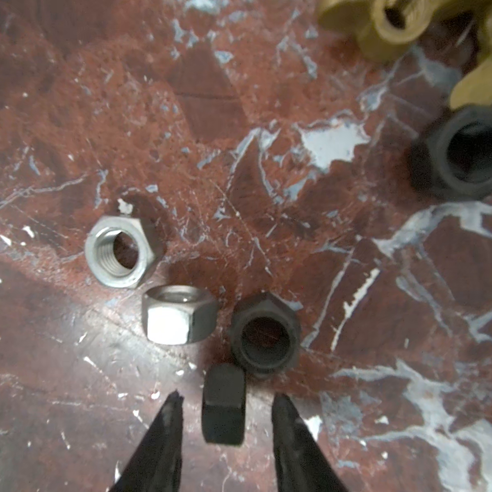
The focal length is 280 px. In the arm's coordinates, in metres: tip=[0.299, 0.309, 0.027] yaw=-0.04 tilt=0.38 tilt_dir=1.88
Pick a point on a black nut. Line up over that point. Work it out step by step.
Black nut: pixel (223, 405)
Where the gripper would land: (221, 407)
Gap right in the picture ~ 0.002 m
Gap up in the picture ~ 0.005 m
Picture right, in the arm's axes = (cos(yaw), sin(yaw)) = (cos(-0.04), sin(-0.04)) = (0.999, -0.040)
Picture up, in the arm's axes = (-sin(yaw), cos(yaw)) = (0.040, 0.999)
Move = gap right * picture right + gap up * picture up = 0.002 * (0.999, -0.040) + 0.005 * (0.040, 0.999) = (0.002, 0.005) m
New position = tip + move = (0.299, 0.309) + (0.002, 0.005) = (0.301, 0.314) m
Distance to move = sqrt(0.002**2 + 0.005**2) = 0.005 m
Lined up before moving (within 0.02 m)? 0.005 < 0.02, so yes
